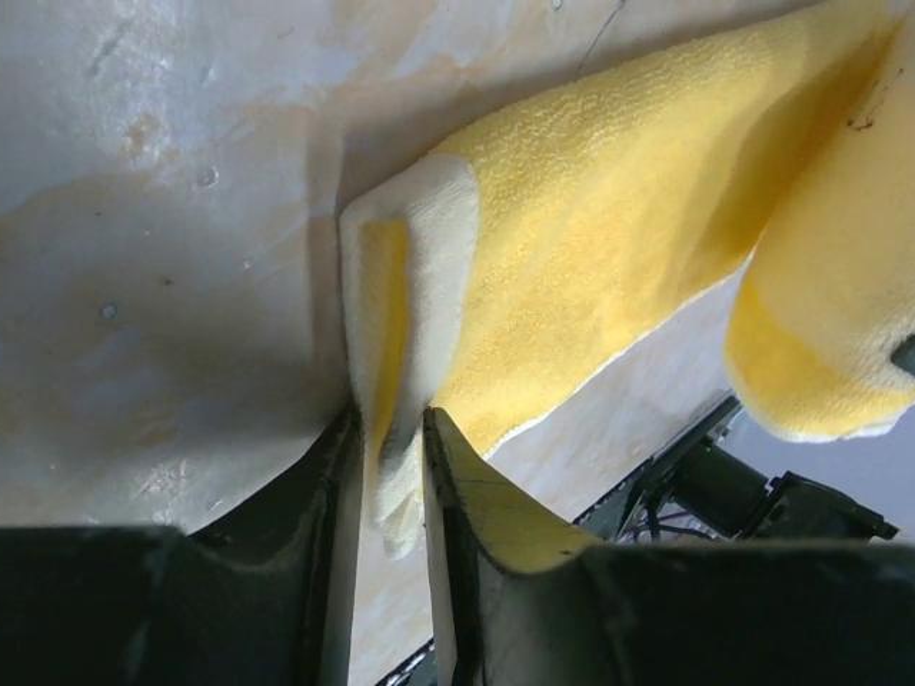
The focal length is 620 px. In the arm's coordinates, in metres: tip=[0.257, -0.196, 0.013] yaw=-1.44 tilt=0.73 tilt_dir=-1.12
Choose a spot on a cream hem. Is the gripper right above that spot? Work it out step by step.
Cream hem: at (411, 272)
Where the gripper would land: (390, 423)
Gap right in the picture ≈ -0.005 m (measured in the arm's xy plane; from this camera angle, the point appears right of the landing spot)
Gap up in the picture ≈ 0.049 m
Picture right, in the arm's axes = (cos(yaw), sin(yaw)) = (cos(-1.44), sin(-1.44)) = (0.130, -0.991)
Picture up, in the arm's axes = (-sin(yaw), cos(yaw)) = (0.991, 0.130)
Move = gap right · picture right + gap up · picture up = -0.005 · (0.130, -0.991) + 0.049 · (0.991, 0.130) = (0.048, 0.011) m
Goal = tip + move = (0.257, -0.196) + (0.048, 0.011) = (0.305, -0.185) m
Length of the move = √(0.048² + 0.011²) = 0.049 m
Lined up (within 0.02 m)? 0.049 ≥ 0.02, so no
